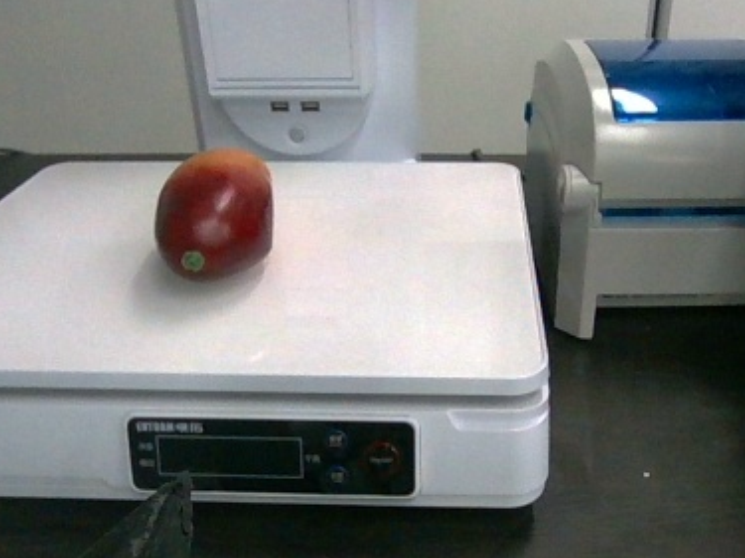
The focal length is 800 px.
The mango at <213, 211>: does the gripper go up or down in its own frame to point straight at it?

Down.

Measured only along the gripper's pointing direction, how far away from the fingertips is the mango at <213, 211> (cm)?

29.7 cm.

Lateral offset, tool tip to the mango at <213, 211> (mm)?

124 mm to the left.

